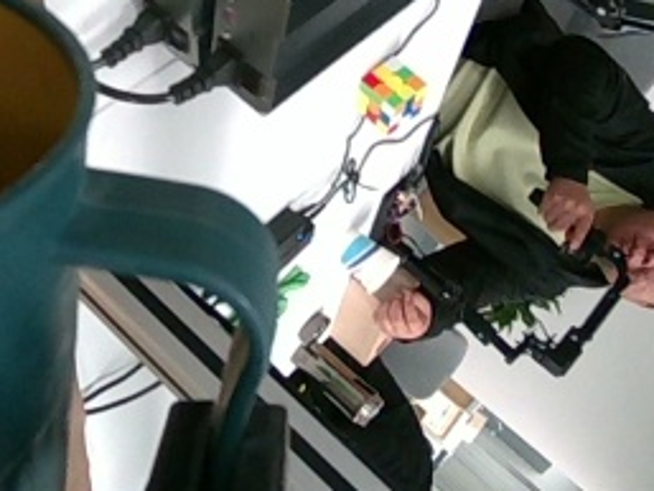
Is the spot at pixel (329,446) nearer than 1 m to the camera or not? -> Yes.
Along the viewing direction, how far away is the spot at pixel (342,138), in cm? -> 121.5
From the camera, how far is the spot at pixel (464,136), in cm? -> 204.2
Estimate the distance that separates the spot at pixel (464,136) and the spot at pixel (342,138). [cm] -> 87.4
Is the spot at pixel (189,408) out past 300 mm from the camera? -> No.
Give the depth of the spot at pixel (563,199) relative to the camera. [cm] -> 179.4
